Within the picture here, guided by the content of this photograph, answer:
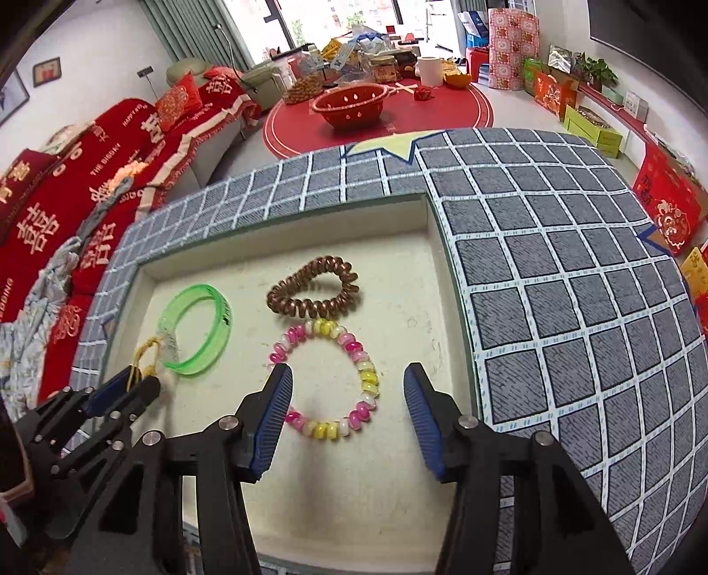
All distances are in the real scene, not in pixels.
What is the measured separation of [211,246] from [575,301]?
0.918 feet

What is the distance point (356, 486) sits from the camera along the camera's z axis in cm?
12.0

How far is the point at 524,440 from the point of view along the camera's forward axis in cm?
6.7

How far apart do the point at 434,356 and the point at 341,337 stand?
54 millimetres

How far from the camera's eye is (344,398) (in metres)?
0.15

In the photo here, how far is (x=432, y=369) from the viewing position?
0.14 metres

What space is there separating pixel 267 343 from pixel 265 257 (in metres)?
0.07

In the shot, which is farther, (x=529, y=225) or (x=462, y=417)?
(x=529, y=225)

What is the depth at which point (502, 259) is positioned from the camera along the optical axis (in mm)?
162

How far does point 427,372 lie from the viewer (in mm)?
142

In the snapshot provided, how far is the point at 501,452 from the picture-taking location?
65 millimetres

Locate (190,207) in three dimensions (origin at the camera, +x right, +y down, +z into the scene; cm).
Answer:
(-21.9, -13.4, 32.1)

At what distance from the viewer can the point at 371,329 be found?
0.532ft

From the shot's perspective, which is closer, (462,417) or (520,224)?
(462,417)

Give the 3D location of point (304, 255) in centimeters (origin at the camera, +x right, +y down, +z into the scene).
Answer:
(-3.2, -3.5, 20.4)

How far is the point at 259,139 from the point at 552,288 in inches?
84.27

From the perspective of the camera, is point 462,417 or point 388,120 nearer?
point 462,417
